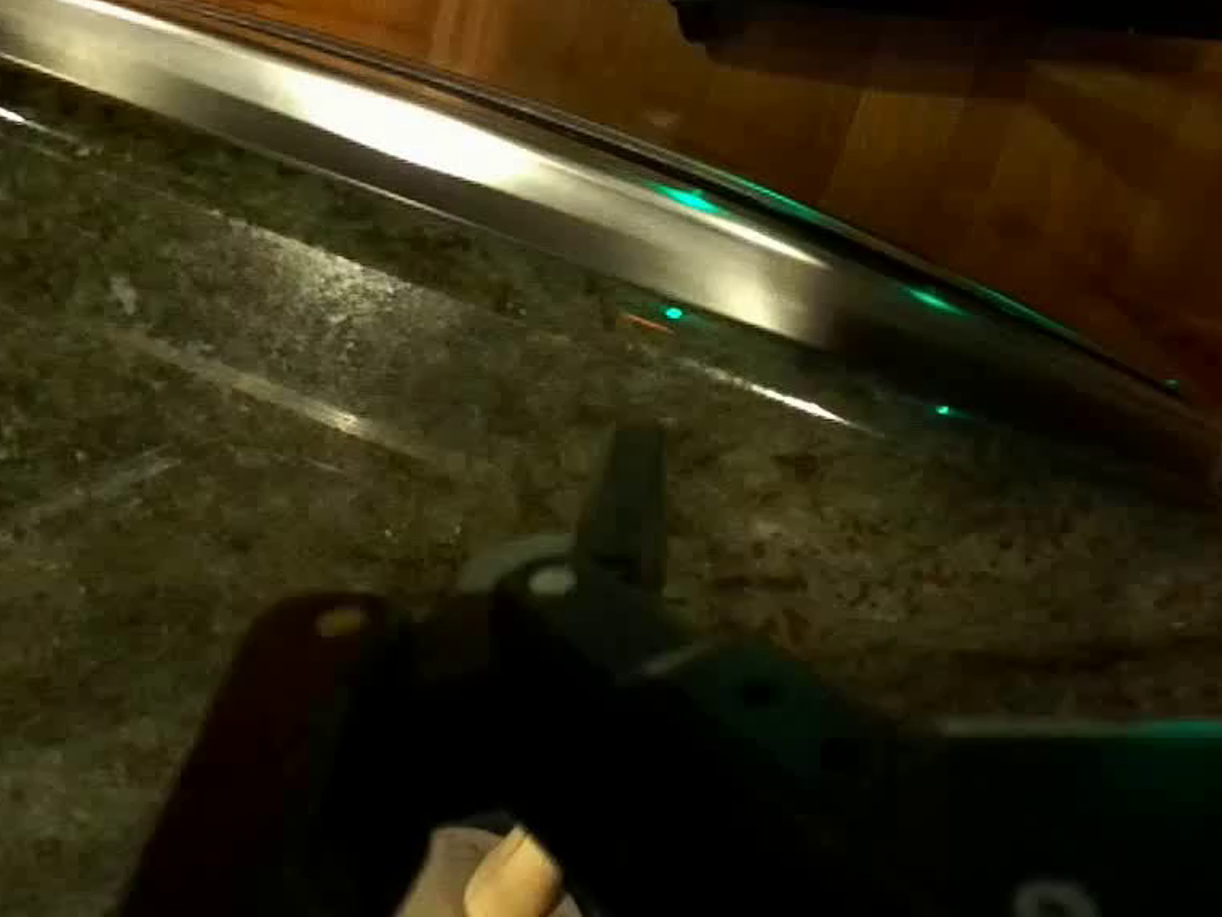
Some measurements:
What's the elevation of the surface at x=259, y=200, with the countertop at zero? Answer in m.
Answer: ~0.000m
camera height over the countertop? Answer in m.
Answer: ~0.307m
